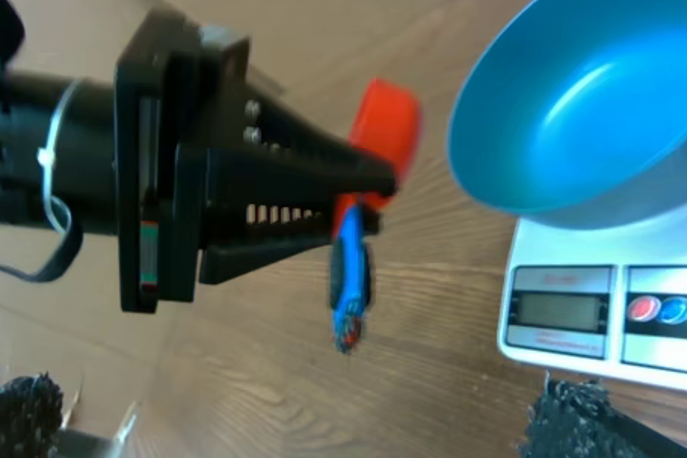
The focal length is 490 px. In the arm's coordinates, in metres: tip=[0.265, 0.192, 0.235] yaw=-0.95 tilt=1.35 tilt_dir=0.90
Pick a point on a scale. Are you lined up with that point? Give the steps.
Scale: pixel (637, 310)
Spot straight below the gripper: below the image
Offset right in the image ≈ 0.015 m
Offset up in the image ≈ 0.114 m
Image right, in the arm's axes = (cos(yaw), sin(yaw)) = (cos(-0.95), sin(-0.95)) = (0.582, -0.813)
Image up, in the arm's axes = (-sin(yaw), cos(yaw)) = (0.813, 0.582)
Move = offset right · image right + offset up · image up = 0.015 · (0.582, -0.813) + 0.114 · (0.813, 0.582) = (0.101, 0.054) m
Goal = tip + move = (0.265, 0.192) + (0.101, 0.054) = (0.366, 0.246) m
Distance to move = √(0.101² + 0.054²) = 0.115 m
Lined up (within 0.02 m)? 0.115 ≥ 0.02, so no
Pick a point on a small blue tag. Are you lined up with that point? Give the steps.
Small blue tag: pixel (348, 287)
Spot straight below the gripper: below the image
Offset right in the image ≈ -0.011 m
Offset up in the image ≈ 0.048 m
Image right, in the arm's axes = (cos(yaw), sin(yaw)) = (cos(-0.95), sin(-0.95)) = (0.582, -0.813)
Image up, in the arm's axes = (-sin(yaw), cos(yaw)) = (0.813, 0.582)
Move = offset right · image right + offset up · image up = -0.011 · (0.582, -0.813) + 0.048 · (0.813, 0.582) = (0.033, 0.037) m
Goal = tip + move = (0.265, 0.192) + (0.033, 0.037) = (0.298, 0.229) m
Distance to move = √(0.033² + 0.037²) = 0.050 m
Lined up (within 0.02 m)? 0.050 ≥ 0.02, so no
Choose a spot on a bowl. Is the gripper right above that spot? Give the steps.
Bowl: pixel (613, 77)
Spot straight below the gripper: below the image
Offset right in the image ≈ 0.078 m
Offset up in the image ≈ 0.252 m
Image right, in the arm's axes = (cos(yaw), sin(yaw)) = (cos(-0.95), sin(-0.95)) = (0.582, -0.813)
Image up, in the arm's axes = (-sin(yaw), cos(yaw)) = (0.813, 0.582)
Move = offset right · image right + offset up · image up = 0.078 · (0.582, -0.813) + 0.252 · (0.813, 0.582) = (0.250, 0.083) m
Goal = tip + move = (0.265, 0.192) + (0.250, 0.083) = (0.515, 0.275) m
Distance to move = √(0.250² + 0.083²) = 0.263 m
Lined up (within 0.02 m)? 0.263 ≥ 0.02, so no
